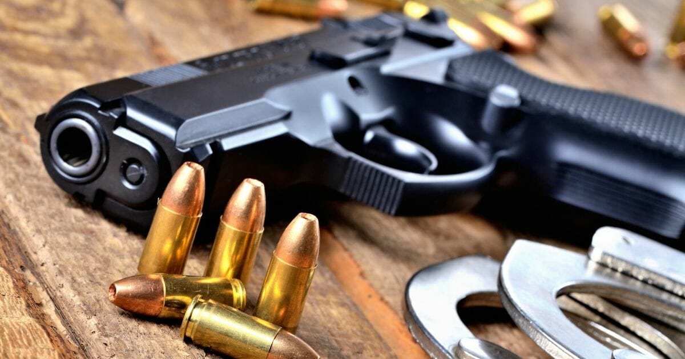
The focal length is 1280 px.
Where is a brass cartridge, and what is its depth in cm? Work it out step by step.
Location: (173, 293)
Opposite edges: (109, 294), (244, 290)
Size in pixels = √((244 − 109)² + (294 − 290)²) = 135 px
Real size ≈ 2.9 cm
Distance = focal length × real size ÷ size in pixels = 1280 × 2.9 ÷ 135 = 27.5 cm
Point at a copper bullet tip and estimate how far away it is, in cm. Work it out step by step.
Location: (139, 294)
Opposite edges: (108, 293), (164, 296)
Size in pixels = √((164 − 108)² + (296 − 293)²) = 56 px
Real size ≈ 1.2 cm
Distance = focal length × real size ÷ size in pixels = 1280 × 1.2 ÷ 56 = 27.4 cm
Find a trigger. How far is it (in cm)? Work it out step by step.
Location: (397, 151)
Opposite edges: (363, 138), (436, 167)
Size in pixels = √((436 − 363)² + (167 − 138)²) = 79 px
Real size ≈ 2.2 cm
Distance = focal length × real size ÷ size in pixels = 1280 × 2.2 ÷ 79 = 35.6 cm
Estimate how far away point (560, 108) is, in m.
0.355
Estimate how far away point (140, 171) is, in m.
0.295
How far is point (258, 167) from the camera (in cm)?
31.0
